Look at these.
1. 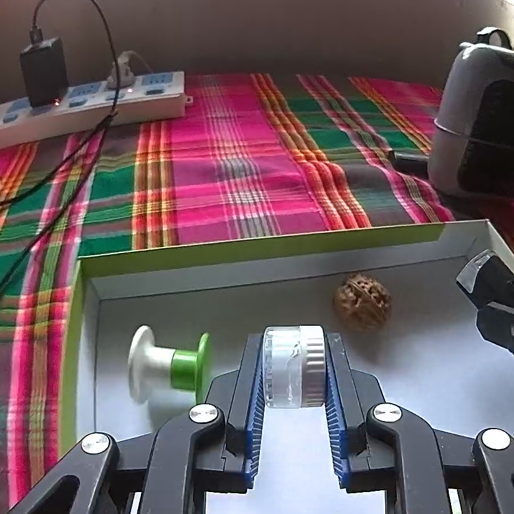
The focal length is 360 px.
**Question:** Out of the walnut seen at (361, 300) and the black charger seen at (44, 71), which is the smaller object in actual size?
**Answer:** the walnut

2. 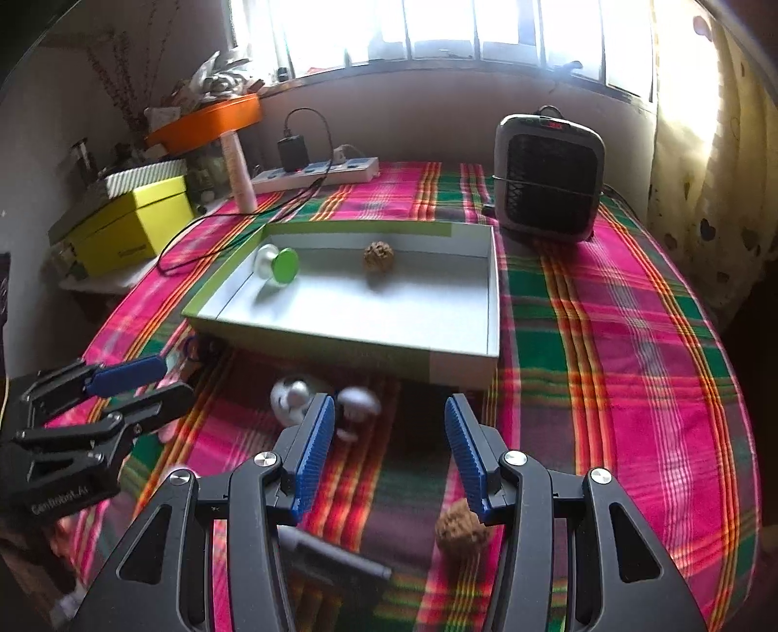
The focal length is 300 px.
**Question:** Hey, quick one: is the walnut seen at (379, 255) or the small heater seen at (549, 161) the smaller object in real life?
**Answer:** the walnut

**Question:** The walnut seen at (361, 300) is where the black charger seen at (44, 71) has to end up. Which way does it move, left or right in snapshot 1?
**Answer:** right

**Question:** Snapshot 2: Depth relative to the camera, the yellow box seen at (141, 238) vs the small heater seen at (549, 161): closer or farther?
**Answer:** farther

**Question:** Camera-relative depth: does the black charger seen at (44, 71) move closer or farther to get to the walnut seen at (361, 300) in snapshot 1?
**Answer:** closer

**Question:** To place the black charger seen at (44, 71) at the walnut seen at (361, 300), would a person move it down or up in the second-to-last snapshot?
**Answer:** down

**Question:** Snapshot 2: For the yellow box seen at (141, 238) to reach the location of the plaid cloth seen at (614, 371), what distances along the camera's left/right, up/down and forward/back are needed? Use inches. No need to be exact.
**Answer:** right: 23 inches; down: 7 inches; back: 8 inches

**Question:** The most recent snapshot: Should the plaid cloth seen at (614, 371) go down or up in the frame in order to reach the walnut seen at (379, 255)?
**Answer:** up

